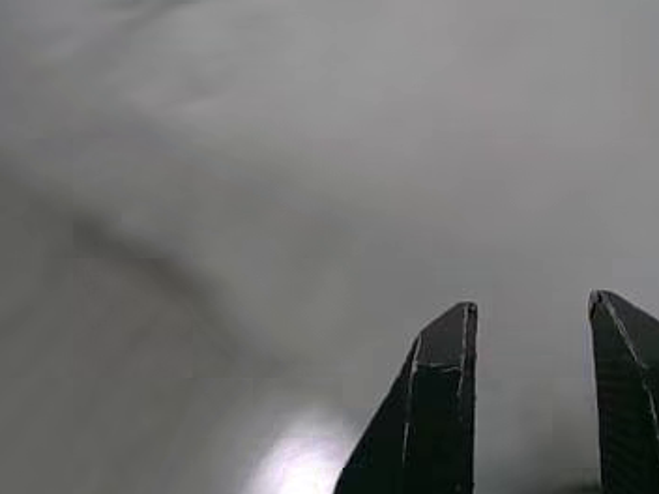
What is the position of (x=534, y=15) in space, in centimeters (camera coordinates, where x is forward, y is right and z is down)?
(23.4, 6.5, -7.4)

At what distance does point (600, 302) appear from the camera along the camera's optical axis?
102 millimetres

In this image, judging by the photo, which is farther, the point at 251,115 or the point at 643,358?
the point at 251,115

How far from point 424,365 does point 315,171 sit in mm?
166

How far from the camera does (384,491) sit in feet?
0.244

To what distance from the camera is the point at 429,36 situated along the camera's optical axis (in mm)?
239

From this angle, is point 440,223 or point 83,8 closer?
point 440,223

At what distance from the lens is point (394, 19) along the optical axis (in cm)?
24.3

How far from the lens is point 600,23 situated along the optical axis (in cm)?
23.1

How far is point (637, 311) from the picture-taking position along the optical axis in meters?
0.096

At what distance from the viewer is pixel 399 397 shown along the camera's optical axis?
0.085 meters

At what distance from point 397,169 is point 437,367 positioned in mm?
154

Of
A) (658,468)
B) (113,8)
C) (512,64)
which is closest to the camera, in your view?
(658,468)

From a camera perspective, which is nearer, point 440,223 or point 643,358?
point 643,358

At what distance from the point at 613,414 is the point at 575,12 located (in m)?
0.177

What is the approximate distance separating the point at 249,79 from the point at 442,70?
0.209 feet

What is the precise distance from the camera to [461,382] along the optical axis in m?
0.086

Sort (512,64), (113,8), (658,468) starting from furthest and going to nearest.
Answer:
(113,8) > (512,64) > (658,468)

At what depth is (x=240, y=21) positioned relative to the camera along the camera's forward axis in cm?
25.6

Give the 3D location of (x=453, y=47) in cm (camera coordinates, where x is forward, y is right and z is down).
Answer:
(23.6, 3.9, -6.3)

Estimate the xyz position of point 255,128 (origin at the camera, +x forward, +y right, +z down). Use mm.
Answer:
(256, -24, -39)

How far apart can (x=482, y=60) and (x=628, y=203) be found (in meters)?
0.063

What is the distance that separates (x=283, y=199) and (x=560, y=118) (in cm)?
9.5
